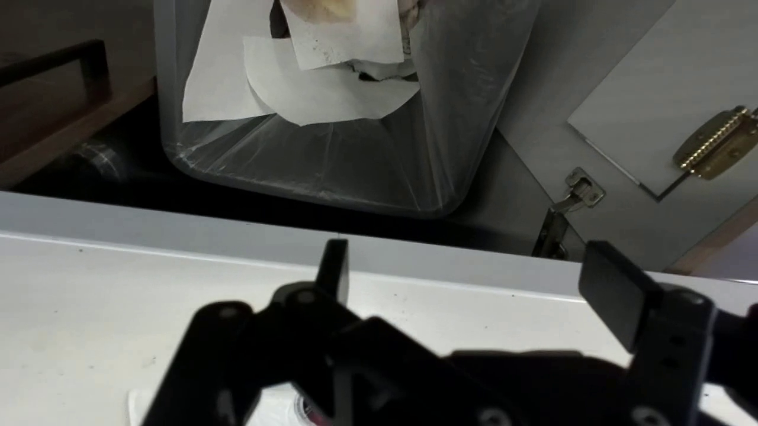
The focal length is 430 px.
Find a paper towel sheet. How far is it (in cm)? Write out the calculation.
Pixel: (322, 95)
Opposite edges: (246, 66), (388, 114)
Apparent size = √((388 − 246)² + (114 − 66)²) = 150 px
Actual size ≈ 21.7 cm
Distance from the camera = focal length × actual size / apparent size = 430 × 21.7 / 150 = 62.2 cm
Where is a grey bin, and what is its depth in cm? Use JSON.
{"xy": [391, 166], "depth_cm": 61.2}
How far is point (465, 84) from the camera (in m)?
0.52
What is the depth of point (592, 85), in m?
0.46
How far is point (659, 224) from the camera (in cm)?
32.9
